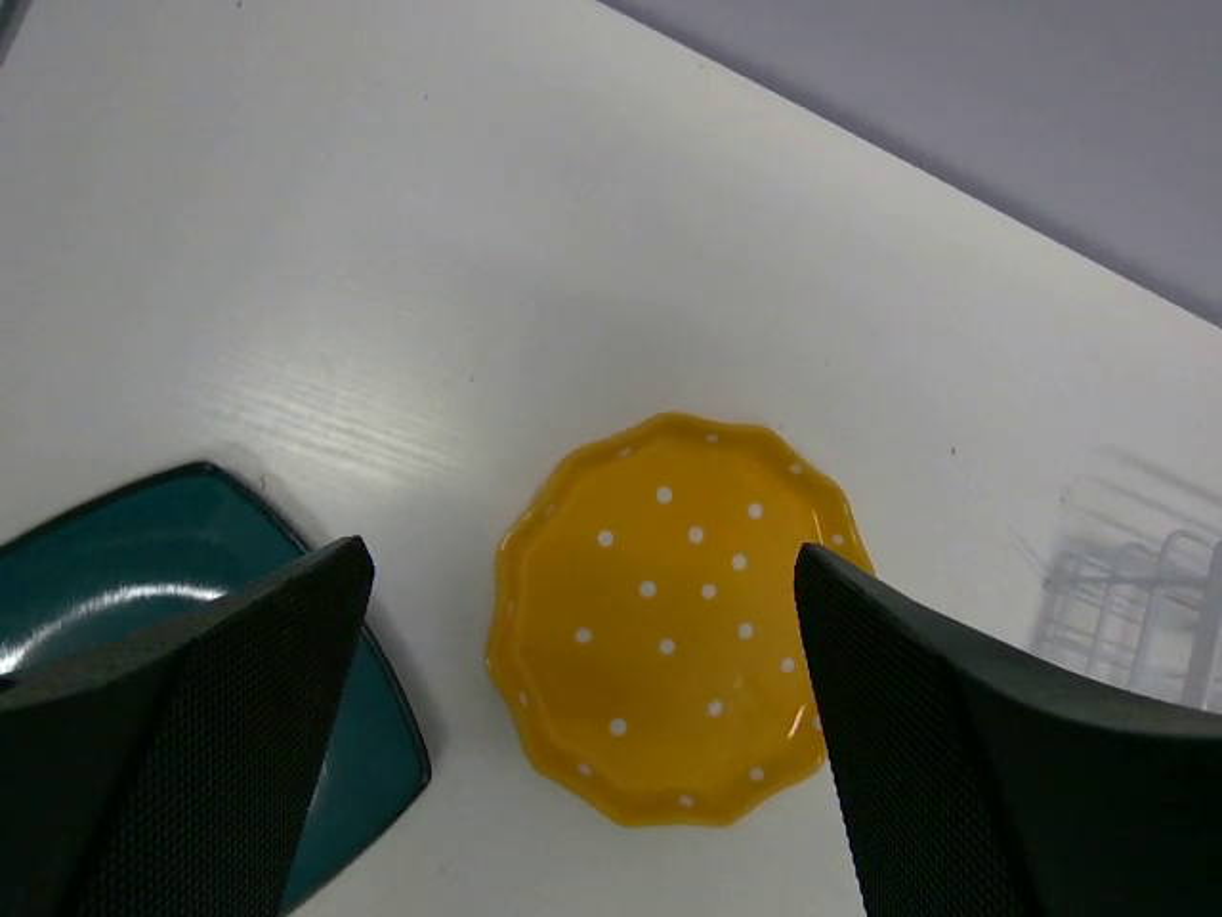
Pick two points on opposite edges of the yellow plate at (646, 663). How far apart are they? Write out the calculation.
Physical size ≈ 19.2 cm
Opposite edges: (620, 820), (720, 424)
Apparent size = sqrt((720 - 620)^2 + (820 - 424)^2) = 408 px
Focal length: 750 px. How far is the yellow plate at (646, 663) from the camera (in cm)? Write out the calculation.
Distance = focal length * physical size / apparent size = 750 * 19.2 / 408 = 35.3 cm
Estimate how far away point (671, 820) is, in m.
0.354
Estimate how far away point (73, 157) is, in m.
0.316
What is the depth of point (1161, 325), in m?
0.456
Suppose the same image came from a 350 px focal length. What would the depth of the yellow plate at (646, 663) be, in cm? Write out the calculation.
Distance = focal length * physical size / apparent size = 350 * 19.2 / 408 = 16.5 cm
